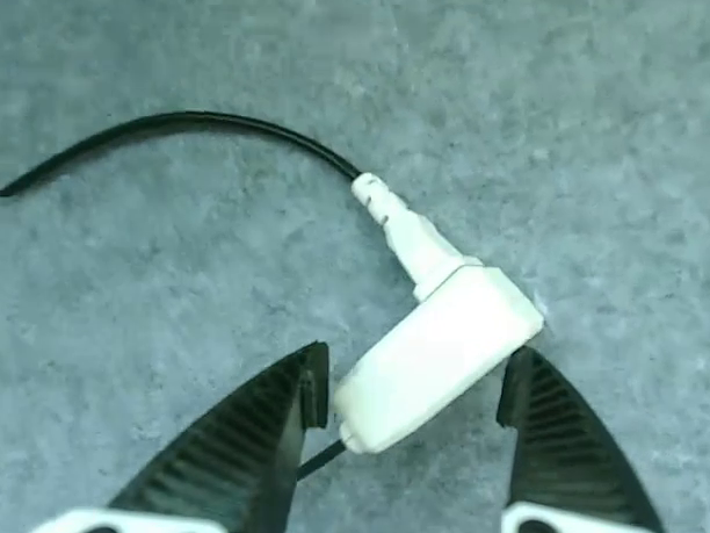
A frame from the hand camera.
How much distance separates the camera from the spot at [629, 515]?
A: 0.165 metres
B: 0.115 metres
C: 0.080 metres
D: 0.239 metres
C
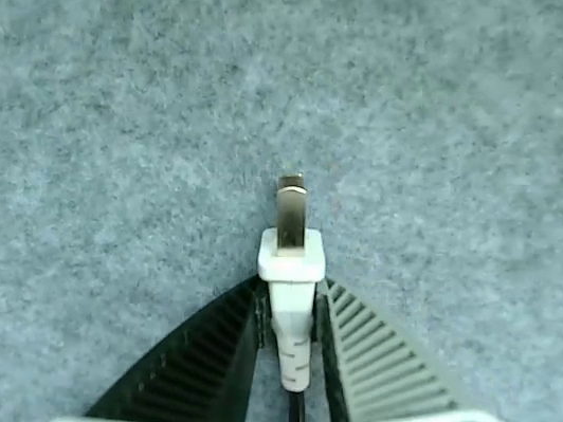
How much distance separates the camera from the table seen at [473, 124]?
A: 0.478 metres
B: 0.109 metres
C: 0.229 metres
B
